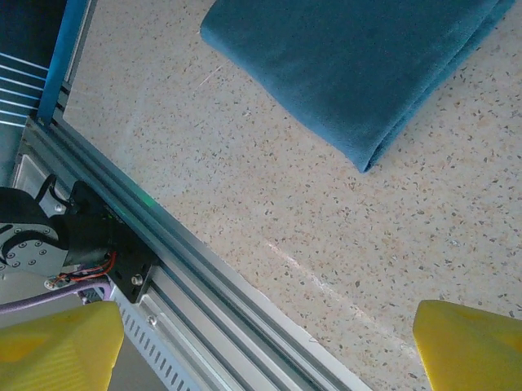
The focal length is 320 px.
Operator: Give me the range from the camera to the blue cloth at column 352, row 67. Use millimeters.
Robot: ~224 mm
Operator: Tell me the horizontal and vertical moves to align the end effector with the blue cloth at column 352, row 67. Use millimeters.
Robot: Right by 62 mm, up by 56 mm
